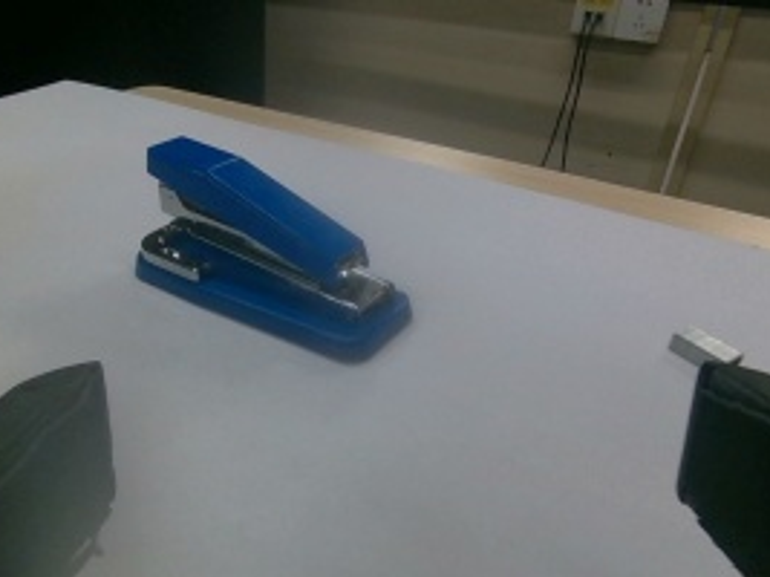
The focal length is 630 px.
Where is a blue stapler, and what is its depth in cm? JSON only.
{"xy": [249, 252], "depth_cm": 28.0}
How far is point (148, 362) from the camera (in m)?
0.25
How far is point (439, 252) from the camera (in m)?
0.33
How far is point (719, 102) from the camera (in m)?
1.23
